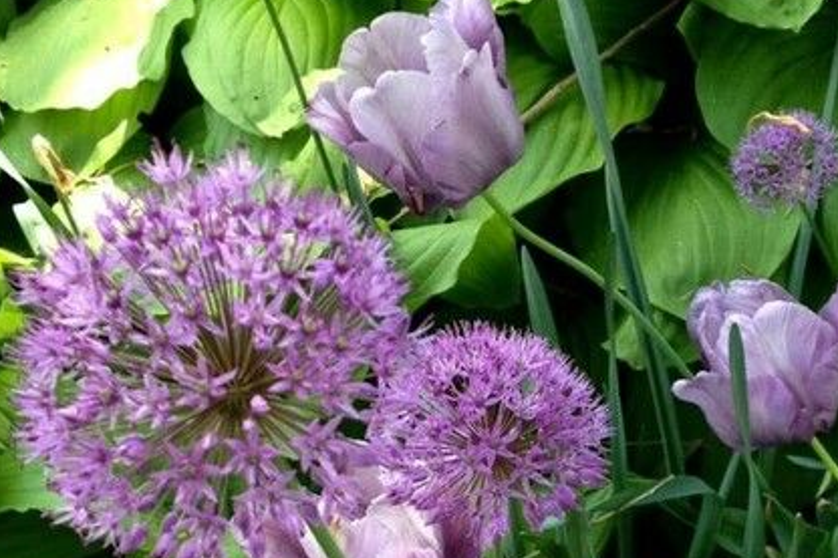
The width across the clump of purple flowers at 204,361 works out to 4.3 inches.
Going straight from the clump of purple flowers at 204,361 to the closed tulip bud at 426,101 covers 7.0 inches.
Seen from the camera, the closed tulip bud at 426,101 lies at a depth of 31.6 inches.
